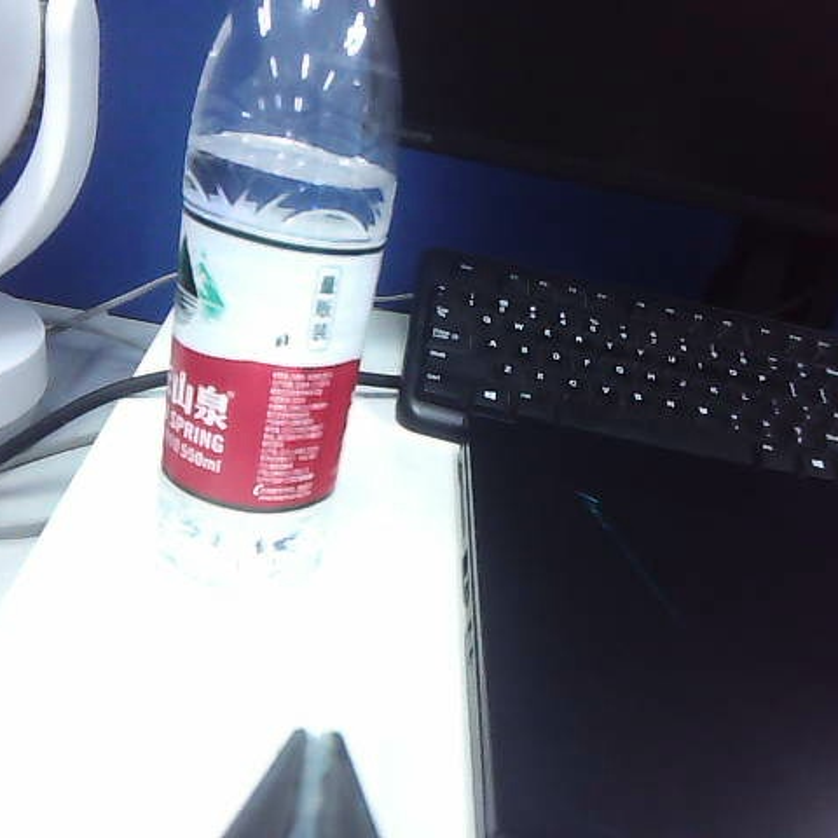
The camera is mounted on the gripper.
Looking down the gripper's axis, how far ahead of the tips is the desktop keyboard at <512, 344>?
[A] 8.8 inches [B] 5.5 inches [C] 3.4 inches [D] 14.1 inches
D
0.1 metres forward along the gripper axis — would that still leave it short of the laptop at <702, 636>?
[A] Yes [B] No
A
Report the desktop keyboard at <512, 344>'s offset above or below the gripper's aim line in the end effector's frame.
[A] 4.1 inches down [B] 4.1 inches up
A
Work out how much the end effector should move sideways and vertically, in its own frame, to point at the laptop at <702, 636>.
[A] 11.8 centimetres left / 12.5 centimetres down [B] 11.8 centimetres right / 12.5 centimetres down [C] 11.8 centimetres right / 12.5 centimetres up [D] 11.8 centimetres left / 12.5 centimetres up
B
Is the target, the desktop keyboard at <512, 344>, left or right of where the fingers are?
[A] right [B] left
A
